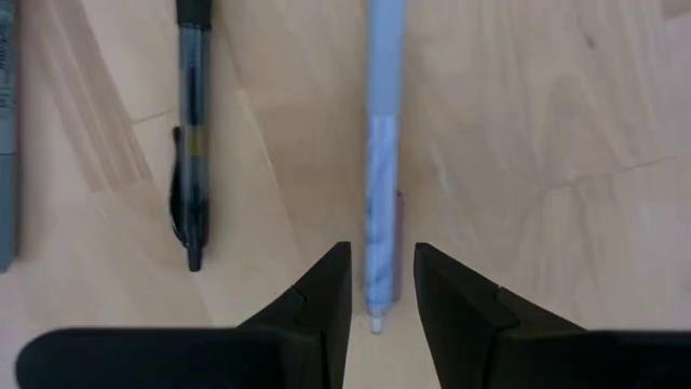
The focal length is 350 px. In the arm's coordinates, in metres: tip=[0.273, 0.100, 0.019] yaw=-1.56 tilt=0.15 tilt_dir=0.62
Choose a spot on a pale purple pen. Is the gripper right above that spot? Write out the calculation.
Pale purple pen: pixel (380, 216)
Spot straight below the gripper: (380, 235)
Offset right in the picture: about 0.000 m
Offset up in the picture: about 0.007 m
Picture right, in the arm's axes = (cos(yaw), sin(yaw)) = (cos(-1.56), sin(-1.56)) = (0.011, -1.000)
Picture up, in the arm's axes = (-sin(yaw), cos(yaw)) = (1.000, 0.011)
Move = offset right * picture right + offset up * picture up = 0.000 * (0.011, -1.000) + 0.007 * (1.000, 0.011) = (0.007, 0.000) m
Target = tip + move = (0.273, 0.100) + (0.007, 0.000) = (0.280, 0.100) m
Length of the move = sqrt(0.007^2 + 0.000^2) = 0.007 m
Lined up (within 0.02 m)? 0.007 < 0.02, so yes
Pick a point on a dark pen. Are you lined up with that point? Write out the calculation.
Dark pen: pixel (190, 162)
Spot straight below the gripper: (380, 235)
Offset right in the picture: about -0.069 m
Offset up in the picture: about 0.026 m
Picture right, in the arm's axes = (cos(yaw), sin(yaw)) = (cos(-1.56), sin(-1.56)) = (0.011, -1.000)
Picture up, in the arm's axes = (-sin(yaw), cos(yaw)) = (1.000, 0.011)
Move = offset right * picture right + offset up * picture up = -0.069 * (0.011, -1.000) + 0.026 * (1.000, 0.011) = (0.025, 0.069) m
Target = tip + move = (0.273, 0.100) + (0.025, 0.069) = (0.298, 0.169) m
Length of the move = sqrt(0.025^2 + 0.069^2) = 0.073 m
Lined up (within 0.02 m)? 0.073 >= 0.02, so no
